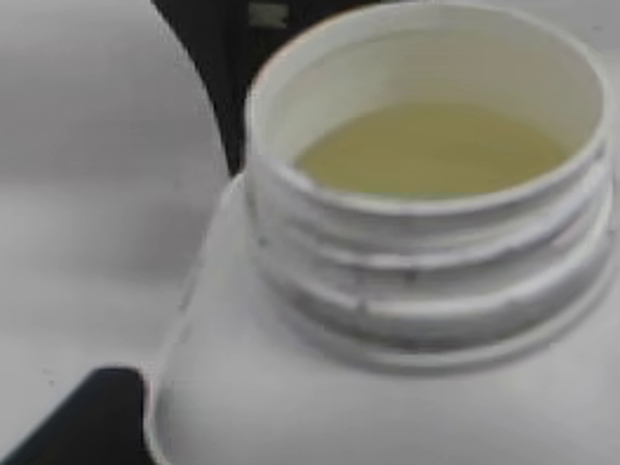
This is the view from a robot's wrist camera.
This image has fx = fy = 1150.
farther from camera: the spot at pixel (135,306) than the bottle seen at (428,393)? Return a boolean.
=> True
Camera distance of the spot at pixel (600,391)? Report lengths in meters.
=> Around 0.104 meters.
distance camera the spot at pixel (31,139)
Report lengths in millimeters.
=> Around 324 millimeters.
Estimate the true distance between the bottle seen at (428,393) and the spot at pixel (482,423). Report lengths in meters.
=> Around 0.005 meters.
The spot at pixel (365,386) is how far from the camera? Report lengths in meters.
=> Around 0.105 meters.
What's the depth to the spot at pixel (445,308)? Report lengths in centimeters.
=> Around 10.0 centimeters.
